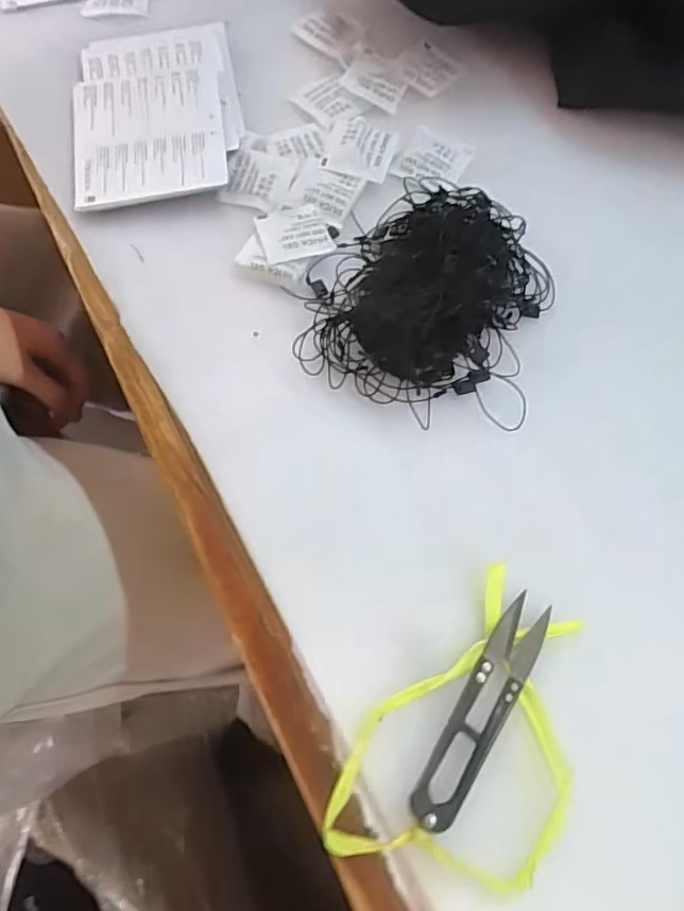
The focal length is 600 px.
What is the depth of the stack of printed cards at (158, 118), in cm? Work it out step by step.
Edges: (160, 31), (160, 200)
Actual size ≈ 10.4 cm
Size in pixels = 200 - 31 = 169 px
Depth = focal length × actual size / size in pixels = 600 × 10.4 / 169 = 36.9 cm
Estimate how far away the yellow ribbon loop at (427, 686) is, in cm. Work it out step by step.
Edges: (490, 565), (492, 894)
Actual size ≈ 13.6 cm
Size in pixels = √((492 - 490)² + (894 - 565)²) = 329 px
Depth = focal length × actual size / size in pixels = 600 × 13.6 / 329 = 24.8 cm
